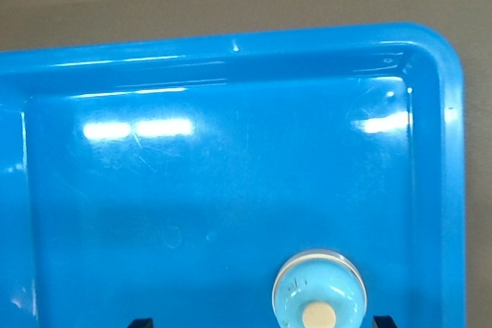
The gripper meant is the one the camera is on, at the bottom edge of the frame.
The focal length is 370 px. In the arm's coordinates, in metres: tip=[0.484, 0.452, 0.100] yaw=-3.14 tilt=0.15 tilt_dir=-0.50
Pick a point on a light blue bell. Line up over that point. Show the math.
Light blue bell: at (319, 315)
Spot straight below the gripper: (284, 276)
Error right in the image ≈ 0.023 m
Error up in the image ≈ -0.018 m
Image right, in the arm's axes = (cos(yaw), sin(yaw)) = (cos(-3.14), sin(-3.14)) = (-1.000, -0.002)
Image up, in the arm's axes = (-sin(yaw), cos(yaw)) = (0.002, -1.000)
Move = error right · image right + error up · image up = 0.023 · (-1.000, -0.002) + (-0.018) · (0.002, -1.000) = (-0.023, 0.018) m
Goal = tip + move = (0.484, 0.452) + (-0.023, 0.018) = (0.461, 0.470) m
Distance to move = √((-0.023)² + 0.018²) = 0.029 m
Lined up to begin with (within 0.02 m)? 0.029 ≥ 0.02, so no
